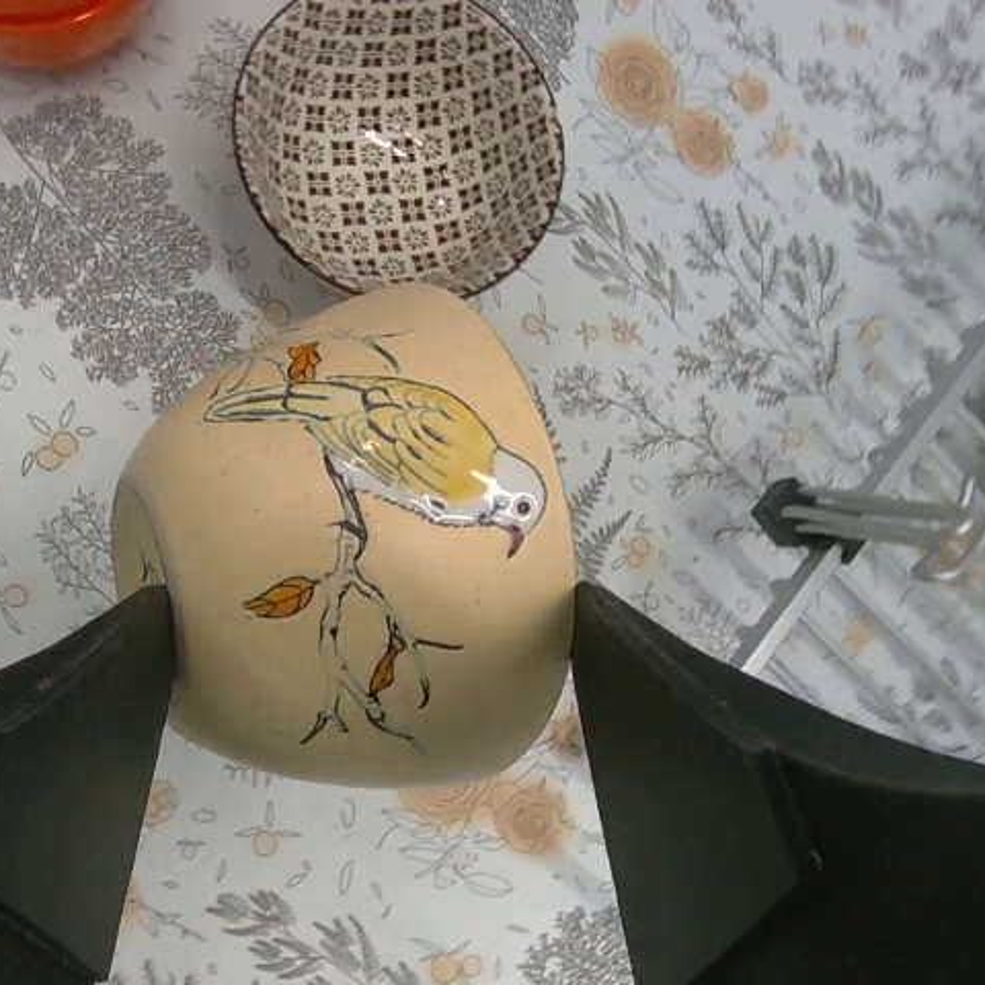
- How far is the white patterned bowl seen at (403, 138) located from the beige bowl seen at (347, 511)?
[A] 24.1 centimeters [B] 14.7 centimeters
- A
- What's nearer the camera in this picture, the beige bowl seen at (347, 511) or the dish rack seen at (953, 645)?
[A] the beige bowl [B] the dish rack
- A
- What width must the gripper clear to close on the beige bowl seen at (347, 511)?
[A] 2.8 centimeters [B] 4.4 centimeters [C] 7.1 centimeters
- C
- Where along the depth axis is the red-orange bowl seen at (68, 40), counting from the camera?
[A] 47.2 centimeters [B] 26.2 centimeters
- B
